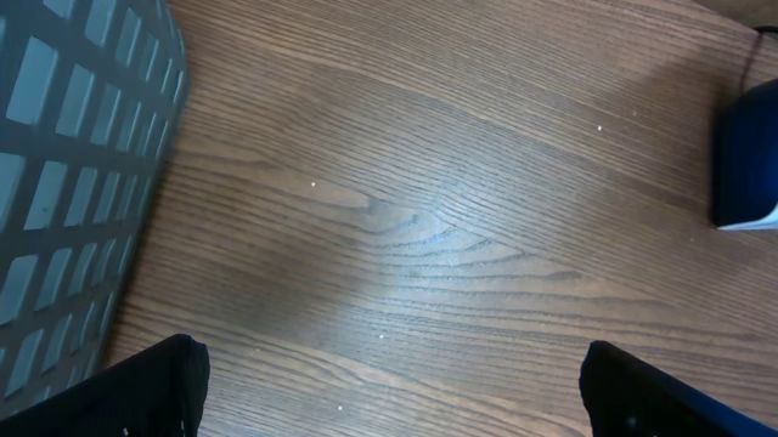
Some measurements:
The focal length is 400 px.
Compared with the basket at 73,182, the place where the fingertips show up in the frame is lower.
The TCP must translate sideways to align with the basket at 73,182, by 13.0 cm to the left.
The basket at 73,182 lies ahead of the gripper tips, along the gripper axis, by 8.1 cm.
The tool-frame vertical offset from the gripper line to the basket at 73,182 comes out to 1.5 cm up.
